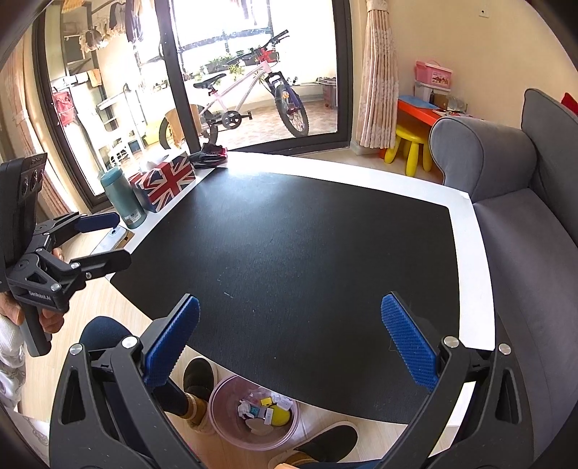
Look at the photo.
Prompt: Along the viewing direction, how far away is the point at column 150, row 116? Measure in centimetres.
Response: 225.3

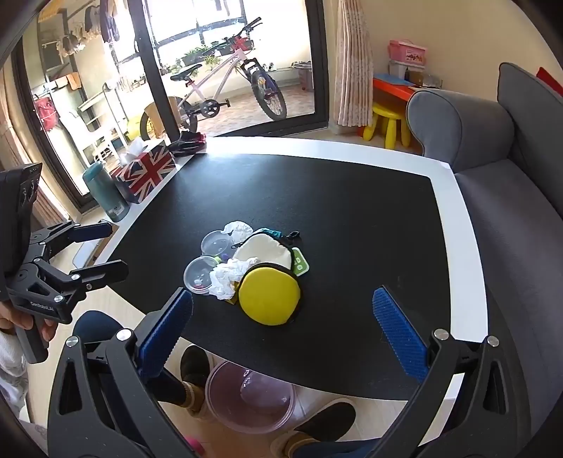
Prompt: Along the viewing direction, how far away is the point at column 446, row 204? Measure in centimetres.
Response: 34.7

